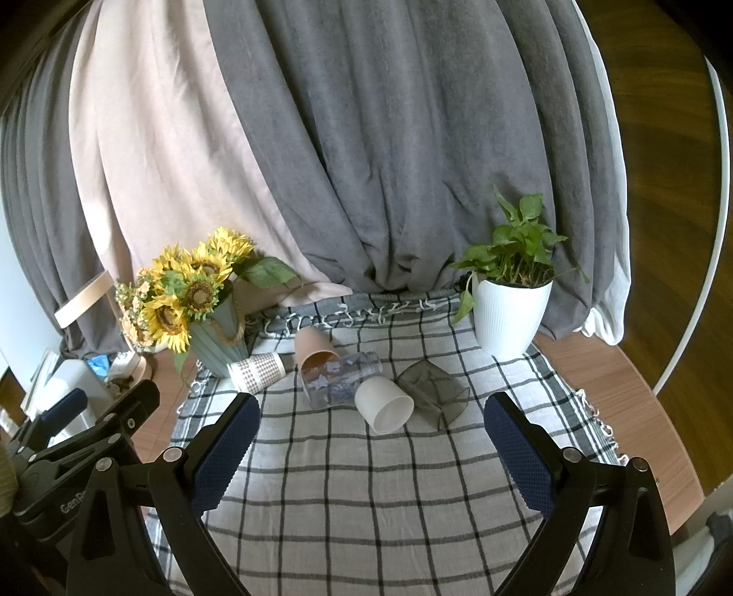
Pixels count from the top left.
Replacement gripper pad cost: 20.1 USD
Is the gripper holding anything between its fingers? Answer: No, it's empty.
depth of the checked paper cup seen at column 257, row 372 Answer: 45.3 cm or so.
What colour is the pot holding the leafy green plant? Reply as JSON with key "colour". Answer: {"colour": "white"}
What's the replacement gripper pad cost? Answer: The replacement gripper pad costs 20.1 USD.
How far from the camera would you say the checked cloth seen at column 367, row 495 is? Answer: Close to 30.6 cm.
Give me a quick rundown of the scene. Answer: A group of cups, some opaque and some see-through, lies on a checked cloth in front of grey and pale pink curtains. There's a vase of sunflowers on the left and a leafy potted plant on the right. Black gripper fingers show at the bottom of the frame.
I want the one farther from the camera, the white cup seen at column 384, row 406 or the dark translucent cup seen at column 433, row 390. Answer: That's the dark translucent cup.
